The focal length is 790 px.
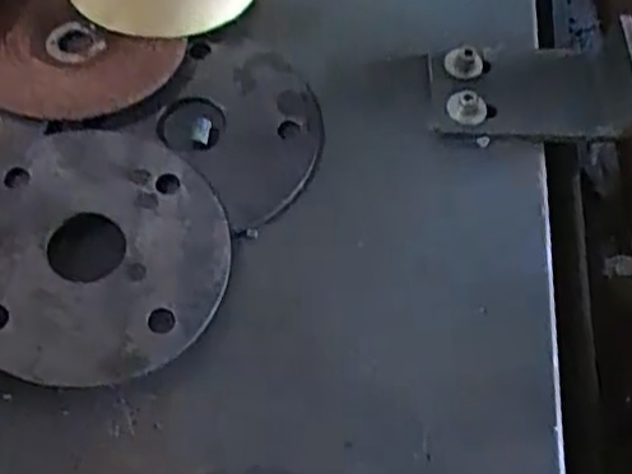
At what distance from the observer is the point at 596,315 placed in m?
0.430

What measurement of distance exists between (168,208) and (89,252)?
0.036 meters

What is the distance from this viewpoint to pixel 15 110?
0.333 metres

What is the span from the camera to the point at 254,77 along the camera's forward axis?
359 millimetres

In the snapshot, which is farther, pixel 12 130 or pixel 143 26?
pixel 143 26

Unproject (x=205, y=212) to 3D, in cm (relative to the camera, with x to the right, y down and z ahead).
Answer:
(-4.4, -1.0, 31.5)

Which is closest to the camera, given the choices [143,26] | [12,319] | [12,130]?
[12,319]

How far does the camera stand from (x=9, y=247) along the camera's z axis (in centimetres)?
29.5

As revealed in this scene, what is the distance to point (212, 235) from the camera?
310mm

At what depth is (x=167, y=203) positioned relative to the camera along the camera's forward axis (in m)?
0.316

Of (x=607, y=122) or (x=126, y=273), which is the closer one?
(x=126, y=273)

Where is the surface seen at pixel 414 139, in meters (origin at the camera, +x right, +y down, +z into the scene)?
(0.044, -0.043, 0.353)

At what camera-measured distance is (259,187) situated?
321 mm

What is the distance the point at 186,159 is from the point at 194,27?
65 mm

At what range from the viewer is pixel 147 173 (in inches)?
12.52

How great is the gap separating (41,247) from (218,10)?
125mm

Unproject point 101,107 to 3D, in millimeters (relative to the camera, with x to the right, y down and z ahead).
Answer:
(-92, -55, 333)

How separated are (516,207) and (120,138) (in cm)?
16.8

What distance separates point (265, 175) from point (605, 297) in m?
0.207

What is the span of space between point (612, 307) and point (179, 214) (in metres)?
0.240

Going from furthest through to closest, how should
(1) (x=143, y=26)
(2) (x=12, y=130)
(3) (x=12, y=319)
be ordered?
1. (1) (x=143, y=26)
2. (2) (x=12, y=130)
3. (3) (x=12, y=319)

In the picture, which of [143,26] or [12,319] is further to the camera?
[143,26]

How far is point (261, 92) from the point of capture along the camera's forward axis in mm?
355
